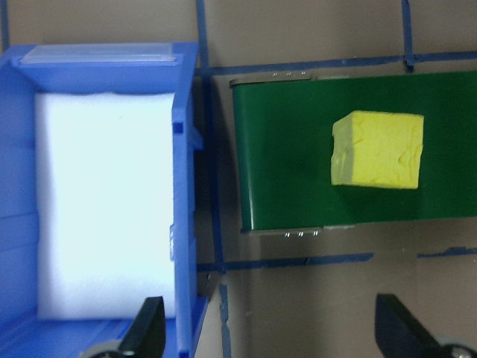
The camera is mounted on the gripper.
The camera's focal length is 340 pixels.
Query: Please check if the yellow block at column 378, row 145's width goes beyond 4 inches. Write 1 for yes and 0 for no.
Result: 0
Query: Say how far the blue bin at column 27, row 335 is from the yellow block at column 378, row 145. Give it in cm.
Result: Looks like 39.6 centimeters.
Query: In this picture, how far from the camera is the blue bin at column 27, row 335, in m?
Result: Maybe 0.358 meters.
